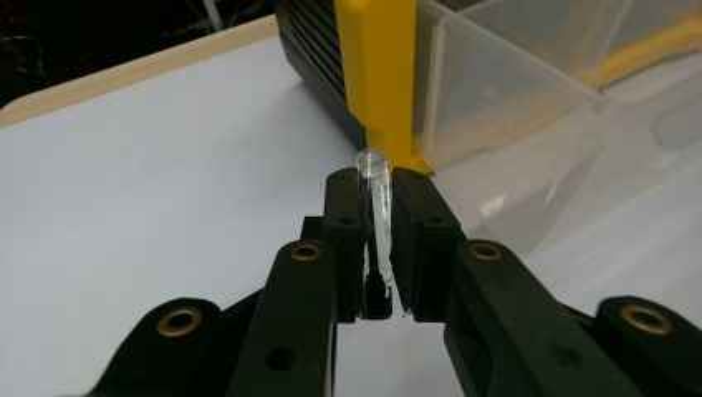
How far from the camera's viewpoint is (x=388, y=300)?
9.5 cm

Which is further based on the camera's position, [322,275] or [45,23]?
[45,23]

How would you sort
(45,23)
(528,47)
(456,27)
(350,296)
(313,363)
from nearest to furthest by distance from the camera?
(313,363), (350,296), (456,27), (528,47), (45,23)

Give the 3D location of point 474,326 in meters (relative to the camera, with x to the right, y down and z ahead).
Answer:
(0.024, 0.025, 0.070)

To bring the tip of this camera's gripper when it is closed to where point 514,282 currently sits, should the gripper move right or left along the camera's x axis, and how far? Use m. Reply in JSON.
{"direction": "right", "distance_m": 0.020}

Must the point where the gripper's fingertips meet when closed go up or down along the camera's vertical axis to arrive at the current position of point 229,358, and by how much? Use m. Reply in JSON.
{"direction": "down", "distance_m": 0.021}

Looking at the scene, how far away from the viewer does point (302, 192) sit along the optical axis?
0.21 m

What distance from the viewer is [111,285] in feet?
0.61

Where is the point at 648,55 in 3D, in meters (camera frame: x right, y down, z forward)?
(0.194, -0.094, 0.233)

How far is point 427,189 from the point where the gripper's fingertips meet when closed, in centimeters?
2.3

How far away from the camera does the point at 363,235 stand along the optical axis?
0.08 metres

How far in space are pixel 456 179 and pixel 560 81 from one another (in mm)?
74

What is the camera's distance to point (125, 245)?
202mm

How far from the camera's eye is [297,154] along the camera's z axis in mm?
237

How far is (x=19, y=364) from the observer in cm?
16.1

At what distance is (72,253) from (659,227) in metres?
0.31

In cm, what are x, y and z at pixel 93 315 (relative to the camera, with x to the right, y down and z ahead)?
(-12.7, 5.7, 17.5)

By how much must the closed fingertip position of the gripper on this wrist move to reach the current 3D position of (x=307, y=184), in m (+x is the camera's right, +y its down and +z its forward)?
(-0.036, -0.016, 0.105)

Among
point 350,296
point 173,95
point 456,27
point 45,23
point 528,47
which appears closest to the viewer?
point 350,296

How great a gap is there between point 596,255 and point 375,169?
13.3cm

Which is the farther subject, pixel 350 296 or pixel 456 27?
pixel 456 27

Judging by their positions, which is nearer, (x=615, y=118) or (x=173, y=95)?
(x=615, y=118)

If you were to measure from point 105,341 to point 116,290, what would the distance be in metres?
0.03

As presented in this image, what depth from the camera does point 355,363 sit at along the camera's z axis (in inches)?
5.81

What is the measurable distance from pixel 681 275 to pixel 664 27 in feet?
0.58

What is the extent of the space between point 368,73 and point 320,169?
96 millimetres

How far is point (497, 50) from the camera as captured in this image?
107 millimetres
